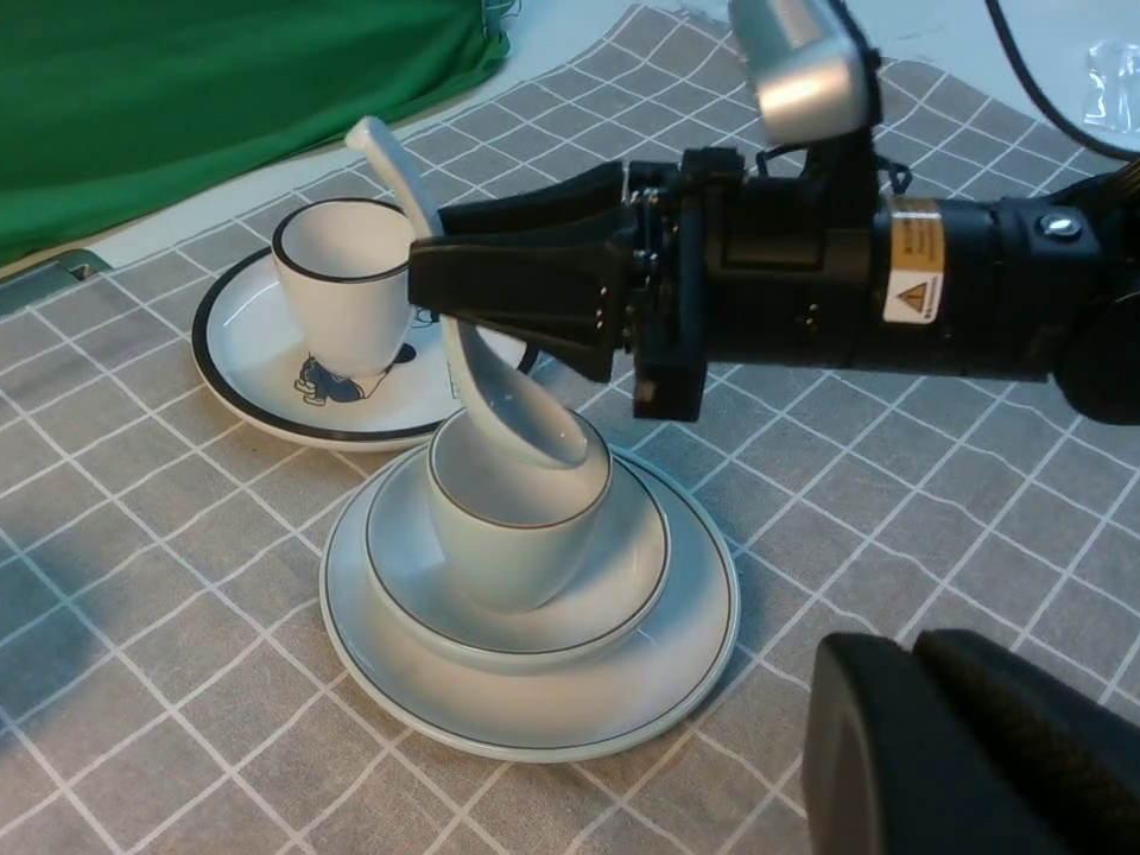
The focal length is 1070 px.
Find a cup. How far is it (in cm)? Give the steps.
Position in the image: (344, 239)
Edges: (342, 198), (342, 377)
Size in the image = 377 − 198 = 179 px
Actual size ≈ 9.3 cm
Distance from the camera = focal length × actual size / size in the image = 1070 × 9.3 / 179 = 55.6 cm
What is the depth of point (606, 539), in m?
0.470
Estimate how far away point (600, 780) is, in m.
0.419
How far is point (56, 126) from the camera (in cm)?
62.8
